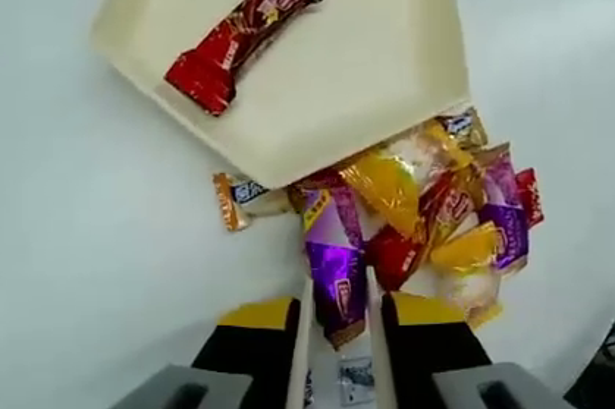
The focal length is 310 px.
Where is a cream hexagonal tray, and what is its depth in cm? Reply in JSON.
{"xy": [366, 65], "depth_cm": 17.0}
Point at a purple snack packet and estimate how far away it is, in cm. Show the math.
Position in the image: (329, 213)
Opposite edges: (311, 268), (365, 261)
Apparent size = √((365 - 311)² + (268 - 261)²) = 54 px
Real size ≈ 2.5 cm
Depth = focal length · real size / apparent size = 310 · 2.5 / 54 = 14.4 cm
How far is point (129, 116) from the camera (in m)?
0.130
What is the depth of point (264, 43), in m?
0.146
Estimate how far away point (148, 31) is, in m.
0.133
